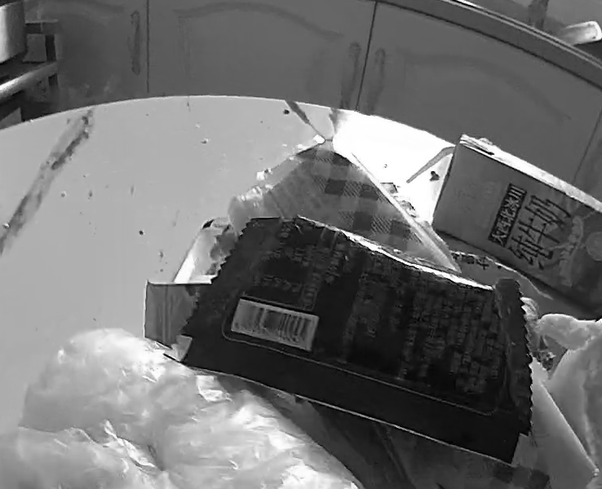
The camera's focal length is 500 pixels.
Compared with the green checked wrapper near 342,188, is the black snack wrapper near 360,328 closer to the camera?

yes

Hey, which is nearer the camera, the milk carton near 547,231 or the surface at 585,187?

milk carton near 547,231

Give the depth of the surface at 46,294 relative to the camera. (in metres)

0.176

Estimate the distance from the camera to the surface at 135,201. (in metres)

0.237

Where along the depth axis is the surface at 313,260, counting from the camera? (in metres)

0.134

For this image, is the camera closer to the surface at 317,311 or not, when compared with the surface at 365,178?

yes

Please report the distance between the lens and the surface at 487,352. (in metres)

0.124

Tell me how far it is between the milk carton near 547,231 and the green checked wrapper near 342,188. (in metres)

0.129

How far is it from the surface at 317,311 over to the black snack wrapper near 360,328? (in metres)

0.011

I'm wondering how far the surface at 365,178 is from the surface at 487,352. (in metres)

0.069

